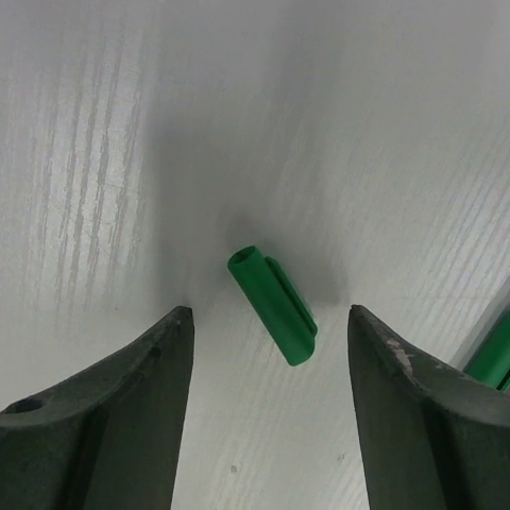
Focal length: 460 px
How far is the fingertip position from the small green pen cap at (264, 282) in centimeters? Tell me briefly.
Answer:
My estimate: 1.4 cm.
